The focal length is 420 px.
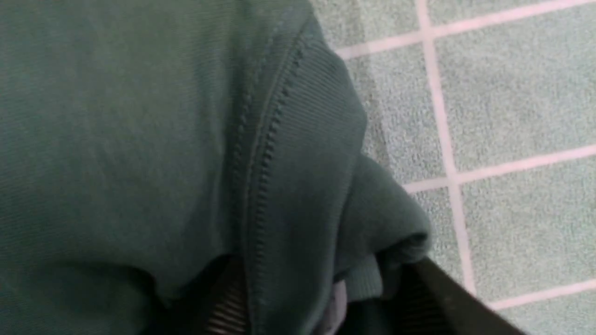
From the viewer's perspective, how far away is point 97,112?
0.10 m

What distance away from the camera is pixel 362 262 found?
97 millimetres

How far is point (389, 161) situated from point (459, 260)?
3.4 centimetres

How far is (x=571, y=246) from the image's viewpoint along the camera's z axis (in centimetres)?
11.7

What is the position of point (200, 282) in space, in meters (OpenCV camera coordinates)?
(-0.024, 0.025, 0.098)

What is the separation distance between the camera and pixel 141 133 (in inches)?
3.86

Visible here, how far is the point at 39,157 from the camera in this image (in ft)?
0.32

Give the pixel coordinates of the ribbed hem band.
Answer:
(317,116)

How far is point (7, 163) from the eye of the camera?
9.5 centimetres

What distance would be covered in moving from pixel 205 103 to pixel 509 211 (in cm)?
8.4

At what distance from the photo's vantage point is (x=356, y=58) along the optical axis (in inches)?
4.19

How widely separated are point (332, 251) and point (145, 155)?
4.9 centimetres

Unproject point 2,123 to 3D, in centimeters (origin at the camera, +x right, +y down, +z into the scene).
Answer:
(-6.8, -1.2, 9.5)

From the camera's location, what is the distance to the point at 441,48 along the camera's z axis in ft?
0.35
